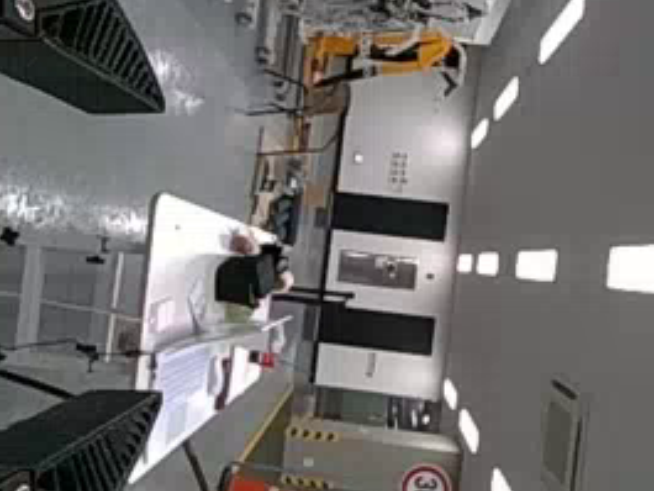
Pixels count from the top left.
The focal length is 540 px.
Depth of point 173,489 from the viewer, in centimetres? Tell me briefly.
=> Roughly 371 cm.
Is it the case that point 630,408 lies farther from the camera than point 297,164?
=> no
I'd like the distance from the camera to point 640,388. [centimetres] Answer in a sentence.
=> I'd estimate 295 cm.
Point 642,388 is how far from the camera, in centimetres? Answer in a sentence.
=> It's 292 cm away.
